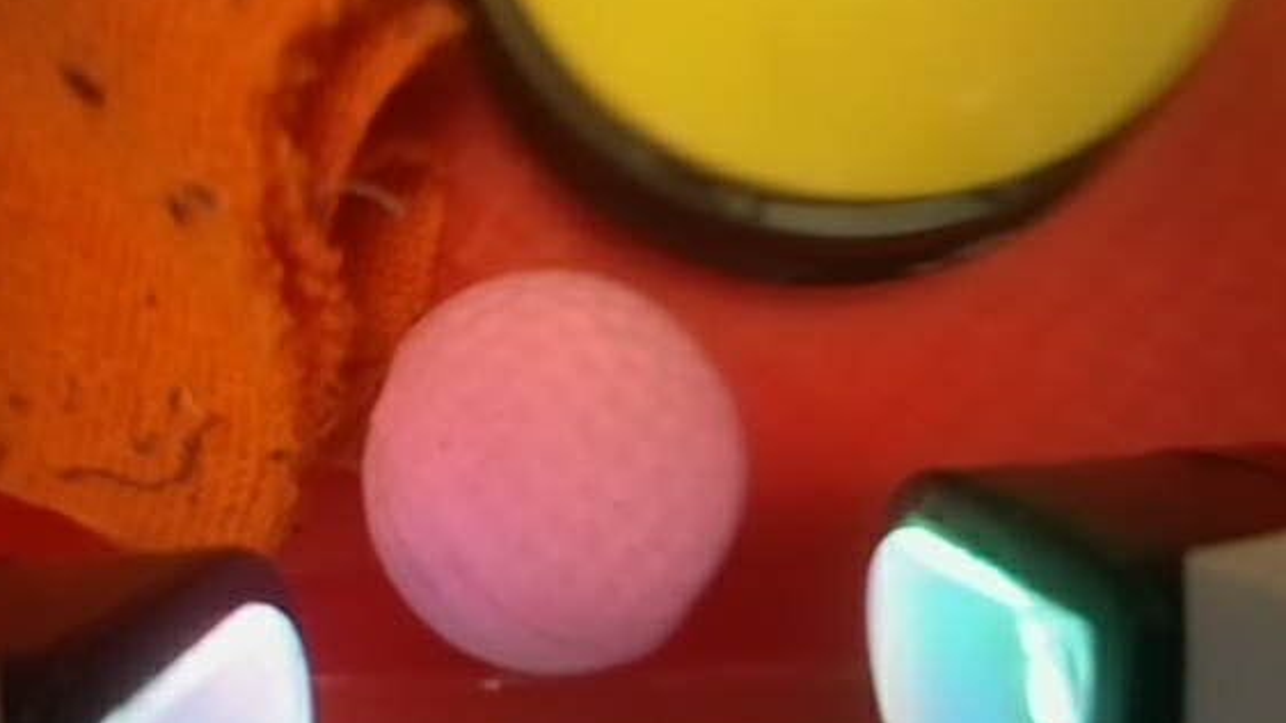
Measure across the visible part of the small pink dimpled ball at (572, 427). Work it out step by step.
Real span ≈ 4.0 cm
Edge pixels: (483, 659), (626, 287)
Span in the image = √((626 − 483)² + (659 − 287)²) = 399 px
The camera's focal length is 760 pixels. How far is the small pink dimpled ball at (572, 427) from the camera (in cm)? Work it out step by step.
Distance = focal length × real span ÷ span in the image = 760 × 4.0 ÷ 399 = 7.6 cm
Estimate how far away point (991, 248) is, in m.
0.090
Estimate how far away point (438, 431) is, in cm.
7.1
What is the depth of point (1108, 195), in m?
0.092
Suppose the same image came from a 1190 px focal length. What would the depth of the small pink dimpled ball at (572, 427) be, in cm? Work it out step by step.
Distance = focal length × real span ÷ span in the image = 1190 × 4.0 ÷ 399 = 11.9 cm
